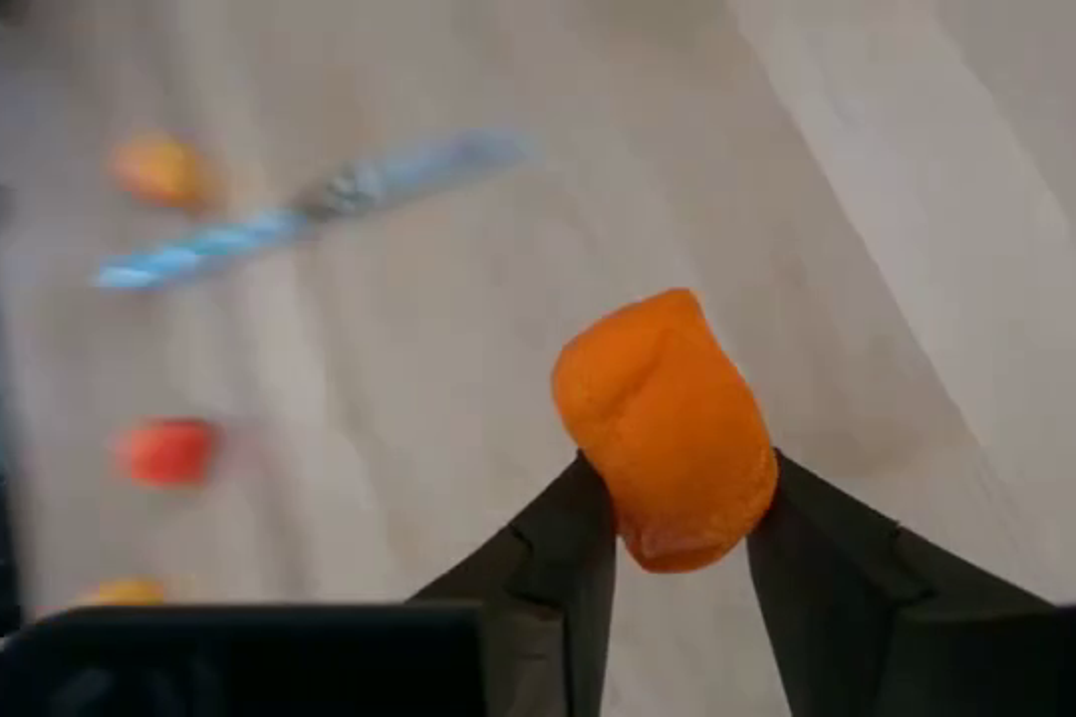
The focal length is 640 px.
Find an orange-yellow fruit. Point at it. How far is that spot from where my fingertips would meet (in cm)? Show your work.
Where the fingertips would meet: pixel (676, 471), depth ≈ 10.9 cm
Orange-yellow fruit: pixel (656, 401), depth ≈ 8.6 cm
Forward = object depth - fingertip depth = 8.6 - 10.9 = -2.3 cm
Right of the fingertips ≈ -0.5 cm
Down from the fingertips ≈ -1.3 cm
Distance = √(forward² + right² + down²) = √((-2.3)² + (-0.5)² + (-1.3)²) = 2.7 cm
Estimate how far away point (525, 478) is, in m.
0.220
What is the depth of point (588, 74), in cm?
22.7
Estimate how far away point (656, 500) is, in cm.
8.6
